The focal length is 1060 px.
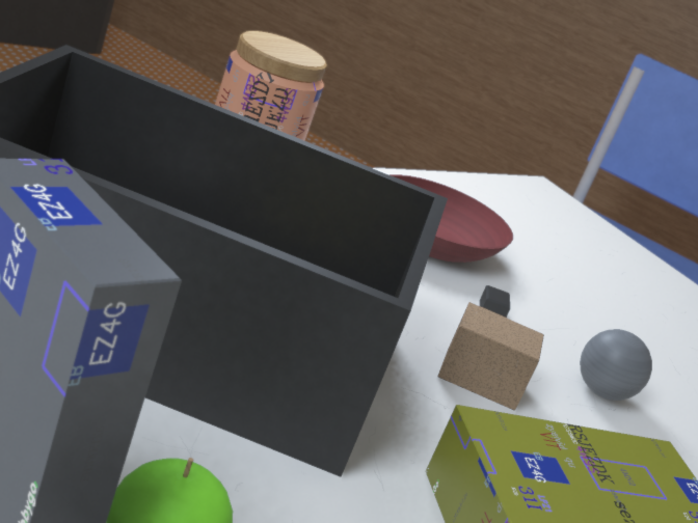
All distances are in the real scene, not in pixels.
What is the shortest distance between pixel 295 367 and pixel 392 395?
14.2 cm

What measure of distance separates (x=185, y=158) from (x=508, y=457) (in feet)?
1.096

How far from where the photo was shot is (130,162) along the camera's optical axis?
79.7 cm

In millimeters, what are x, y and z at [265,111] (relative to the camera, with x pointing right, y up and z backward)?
(-71, 127, -899)

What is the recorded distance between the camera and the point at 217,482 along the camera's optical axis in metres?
0.515

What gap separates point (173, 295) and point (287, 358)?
0.218 meters

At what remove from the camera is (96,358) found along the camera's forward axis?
395mm

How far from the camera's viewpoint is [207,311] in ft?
2.009

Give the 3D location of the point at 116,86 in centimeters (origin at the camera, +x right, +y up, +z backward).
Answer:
(-16.8, 12.7, -77.7)

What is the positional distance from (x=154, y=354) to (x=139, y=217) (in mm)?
199

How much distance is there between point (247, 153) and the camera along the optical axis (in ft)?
2.549

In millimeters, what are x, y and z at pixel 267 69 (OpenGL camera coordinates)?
(-68, 161, -888)

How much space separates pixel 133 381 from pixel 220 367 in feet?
0.693

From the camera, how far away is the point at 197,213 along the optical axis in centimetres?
80.2

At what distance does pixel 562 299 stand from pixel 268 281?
1.541ft

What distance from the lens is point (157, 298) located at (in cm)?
39.8

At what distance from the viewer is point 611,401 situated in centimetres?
84.5

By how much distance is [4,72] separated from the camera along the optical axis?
69.5 centimetres
